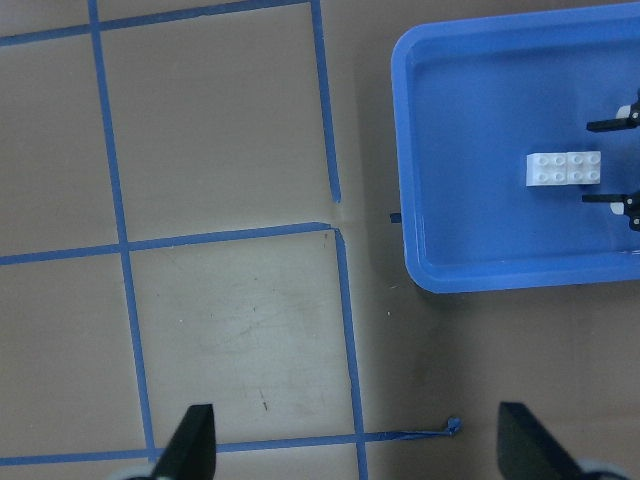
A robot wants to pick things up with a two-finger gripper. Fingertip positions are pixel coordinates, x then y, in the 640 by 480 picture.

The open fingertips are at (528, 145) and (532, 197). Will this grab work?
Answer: Yes

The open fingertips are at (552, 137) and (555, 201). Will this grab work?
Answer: Yes

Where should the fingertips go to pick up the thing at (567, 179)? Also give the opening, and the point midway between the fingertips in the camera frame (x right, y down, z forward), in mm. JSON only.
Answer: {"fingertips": [[558, 143], [560, 194]], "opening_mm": 52, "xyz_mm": [243, -75, 476]}

